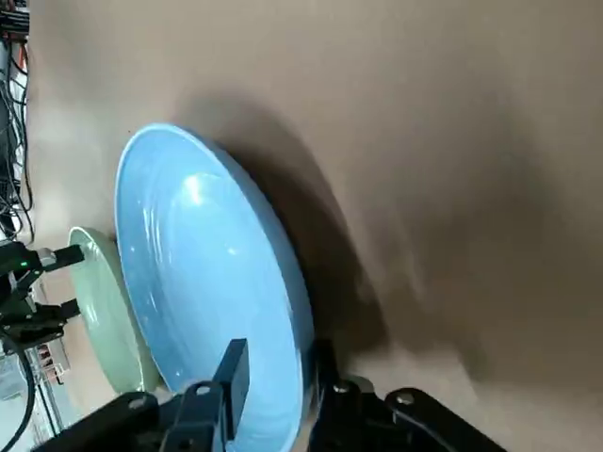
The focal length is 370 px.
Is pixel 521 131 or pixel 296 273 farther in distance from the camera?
pixel 296 273

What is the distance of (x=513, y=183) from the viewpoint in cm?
9.8

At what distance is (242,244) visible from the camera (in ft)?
0.624

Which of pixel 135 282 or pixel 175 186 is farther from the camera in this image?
pixel 135 282

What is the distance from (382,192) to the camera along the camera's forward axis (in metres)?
0.128

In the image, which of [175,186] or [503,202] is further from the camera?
[175,186]

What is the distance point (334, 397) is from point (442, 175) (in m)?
0.073

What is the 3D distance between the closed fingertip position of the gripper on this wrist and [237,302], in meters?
0.058

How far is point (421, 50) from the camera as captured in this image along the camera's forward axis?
0.351 ft

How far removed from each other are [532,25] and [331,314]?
12.1 centimetres

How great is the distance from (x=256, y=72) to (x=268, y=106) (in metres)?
0.016

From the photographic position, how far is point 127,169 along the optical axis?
213 millimetres

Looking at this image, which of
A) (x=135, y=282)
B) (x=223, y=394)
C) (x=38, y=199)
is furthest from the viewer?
(x=38, y=199)

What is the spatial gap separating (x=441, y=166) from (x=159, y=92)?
18.6 centimetres

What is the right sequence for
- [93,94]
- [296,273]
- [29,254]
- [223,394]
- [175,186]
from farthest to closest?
[29,254] > [93,94] > [175,186] > [296,273] > [223,394]

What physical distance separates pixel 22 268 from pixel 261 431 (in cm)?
28.6

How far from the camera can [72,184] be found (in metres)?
0.420

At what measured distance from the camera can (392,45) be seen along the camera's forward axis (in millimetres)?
113

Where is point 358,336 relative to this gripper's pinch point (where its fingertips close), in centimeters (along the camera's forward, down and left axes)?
(-0.4, -0.9, -3.2)

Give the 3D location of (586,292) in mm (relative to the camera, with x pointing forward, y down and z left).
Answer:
(92, 16, -72)

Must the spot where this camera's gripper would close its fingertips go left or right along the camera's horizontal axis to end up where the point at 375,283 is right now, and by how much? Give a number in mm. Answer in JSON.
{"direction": "right", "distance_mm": 36}

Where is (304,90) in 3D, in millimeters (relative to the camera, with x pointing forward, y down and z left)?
(142, -54, -1)

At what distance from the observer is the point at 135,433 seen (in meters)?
0.097

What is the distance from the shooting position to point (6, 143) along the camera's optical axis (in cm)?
60.4

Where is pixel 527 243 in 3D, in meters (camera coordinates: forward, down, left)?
(0.099, 0.004, -0.061)

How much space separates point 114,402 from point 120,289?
0.210 metres

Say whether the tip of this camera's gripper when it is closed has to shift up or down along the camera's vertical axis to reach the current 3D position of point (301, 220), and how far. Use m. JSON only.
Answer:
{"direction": "up", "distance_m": 0.058}
